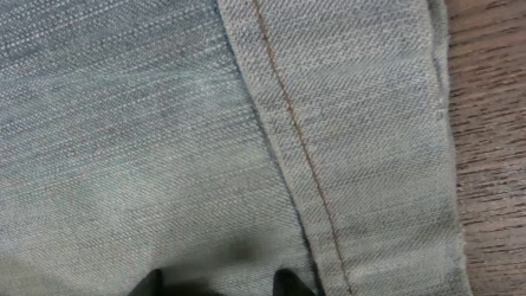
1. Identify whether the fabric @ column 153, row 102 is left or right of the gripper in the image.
Left, no doubt.
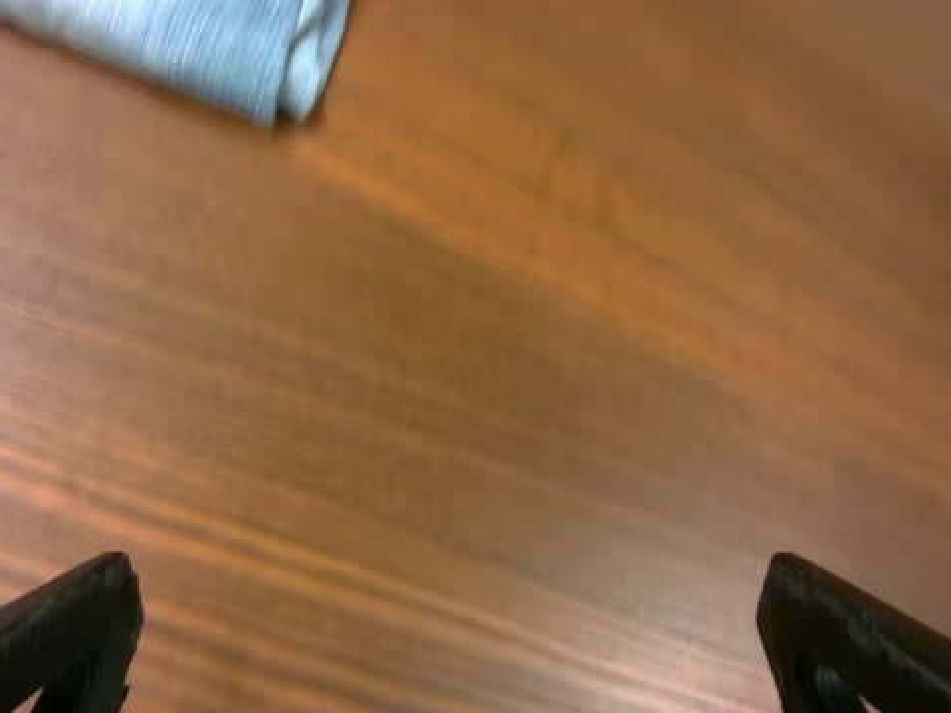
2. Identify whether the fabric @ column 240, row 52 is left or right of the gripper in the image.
Left, no doubt.
